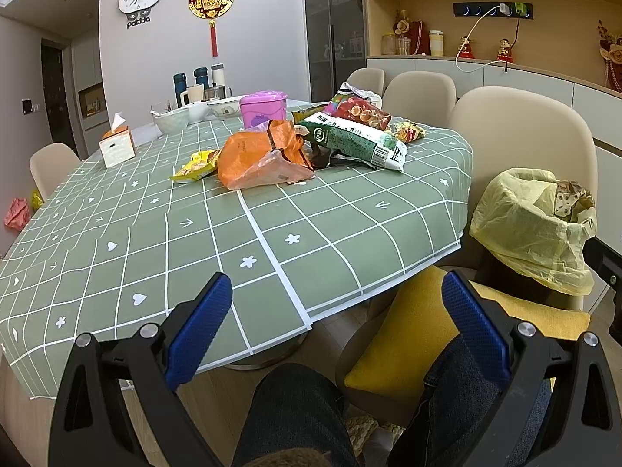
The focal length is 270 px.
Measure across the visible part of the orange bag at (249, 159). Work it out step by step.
Physical size ≈ 10.9 cm
Edges: (217, 167), (302, 147)
Size in pixels = √((302 − 217)² + (167 − 147)²) = 87 px
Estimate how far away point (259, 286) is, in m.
0.175
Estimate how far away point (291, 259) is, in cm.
20.1
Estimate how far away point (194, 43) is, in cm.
161.1
